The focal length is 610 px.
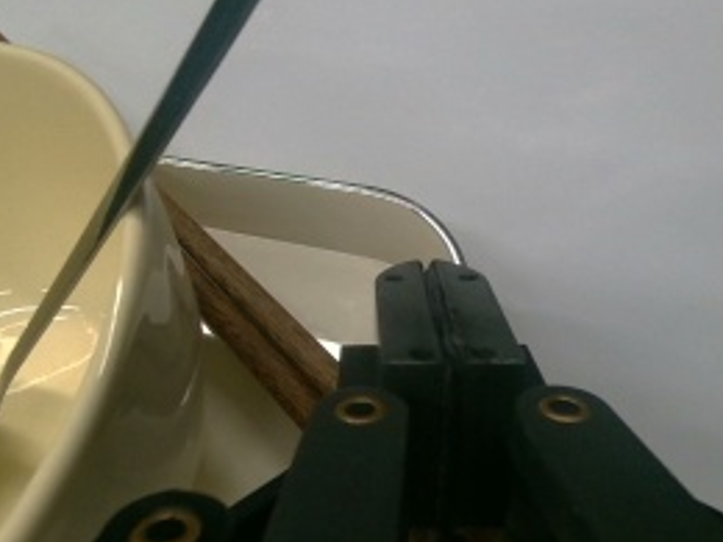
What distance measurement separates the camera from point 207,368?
0.141 meters

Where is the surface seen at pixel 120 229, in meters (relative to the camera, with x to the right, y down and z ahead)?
(-0.031, -0.005, 0.079)

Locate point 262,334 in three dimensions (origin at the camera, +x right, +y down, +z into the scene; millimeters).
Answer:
(-18, 12, 113)

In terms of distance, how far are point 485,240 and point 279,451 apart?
0.070 metres

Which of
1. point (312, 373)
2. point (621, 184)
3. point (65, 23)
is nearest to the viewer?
point (312, 373)

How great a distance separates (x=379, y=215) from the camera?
5.52 inches

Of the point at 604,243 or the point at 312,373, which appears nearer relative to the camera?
the point at 312,373

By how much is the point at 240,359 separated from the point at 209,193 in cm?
4.7

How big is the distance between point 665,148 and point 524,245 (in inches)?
1.88

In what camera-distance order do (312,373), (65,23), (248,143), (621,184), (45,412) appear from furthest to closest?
(65,23), (248,143), (621,184), (45,412), (312,373)

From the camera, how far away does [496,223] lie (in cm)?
15.2

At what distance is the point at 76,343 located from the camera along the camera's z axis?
14.0 cm

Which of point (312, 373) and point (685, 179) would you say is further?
point (685, 179)

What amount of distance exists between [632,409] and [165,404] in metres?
0.090

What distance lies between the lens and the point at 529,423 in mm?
68

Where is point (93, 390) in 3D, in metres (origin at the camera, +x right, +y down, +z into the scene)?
(-0.029, 0.013, 0.067)

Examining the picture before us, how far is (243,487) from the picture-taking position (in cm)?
12.3

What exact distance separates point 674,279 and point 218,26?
0.114 meters

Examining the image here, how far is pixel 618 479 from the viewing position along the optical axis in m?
0.058

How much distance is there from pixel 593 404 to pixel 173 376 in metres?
0.058

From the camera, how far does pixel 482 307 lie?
3.53 inches

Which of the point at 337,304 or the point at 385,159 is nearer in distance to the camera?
the point at 337,304

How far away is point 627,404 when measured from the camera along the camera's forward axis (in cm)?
12.2
